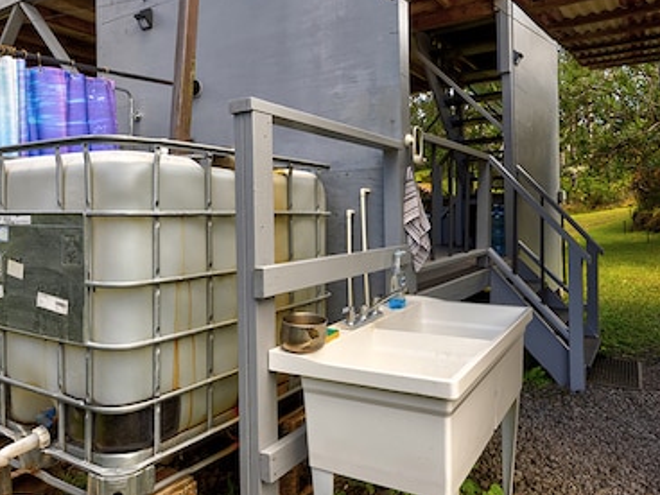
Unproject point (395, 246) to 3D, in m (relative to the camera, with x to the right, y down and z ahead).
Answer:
(0.36, -0.01, 2.55)

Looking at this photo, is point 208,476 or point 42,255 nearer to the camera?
point 42,255

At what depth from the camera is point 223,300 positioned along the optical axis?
2.08 m

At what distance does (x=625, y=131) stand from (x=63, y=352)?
33.6 ft

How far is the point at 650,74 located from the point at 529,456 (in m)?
9.87

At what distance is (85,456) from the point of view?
1.84 metres

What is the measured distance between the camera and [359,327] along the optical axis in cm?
201

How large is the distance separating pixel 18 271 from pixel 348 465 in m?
1.46

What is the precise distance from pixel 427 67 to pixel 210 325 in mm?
4071

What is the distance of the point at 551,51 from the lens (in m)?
5.81

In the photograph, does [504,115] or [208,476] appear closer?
[208,476]

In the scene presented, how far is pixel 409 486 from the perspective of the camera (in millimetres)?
1461

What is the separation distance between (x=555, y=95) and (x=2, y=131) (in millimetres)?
5884

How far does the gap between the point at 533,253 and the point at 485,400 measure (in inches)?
150

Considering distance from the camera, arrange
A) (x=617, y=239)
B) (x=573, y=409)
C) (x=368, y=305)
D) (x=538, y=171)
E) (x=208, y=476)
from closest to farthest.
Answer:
(x=368, y=305)
(x=208, y=476)
(x=573, y=409)
(x=538, y=171)
(x=617, y=239)

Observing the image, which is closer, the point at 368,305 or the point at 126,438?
the point at 126,438

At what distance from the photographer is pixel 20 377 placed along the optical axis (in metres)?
2.10

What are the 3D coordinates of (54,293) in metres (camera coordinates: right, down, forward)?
(-0.98, 0.16, 1.87)

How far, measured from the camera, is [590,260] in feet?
11.7

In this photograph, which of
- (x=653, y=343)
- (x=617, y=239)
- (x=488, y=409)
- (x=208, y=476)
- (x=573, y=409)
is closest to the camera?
(x=488, y=409)

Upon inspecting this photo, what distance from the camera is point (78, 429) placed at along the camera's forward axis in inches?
75.2

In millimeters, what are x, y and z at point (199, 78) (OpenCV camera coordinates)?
(-896, -1208, 3453)

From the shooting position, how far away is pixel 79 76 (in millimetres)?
3008
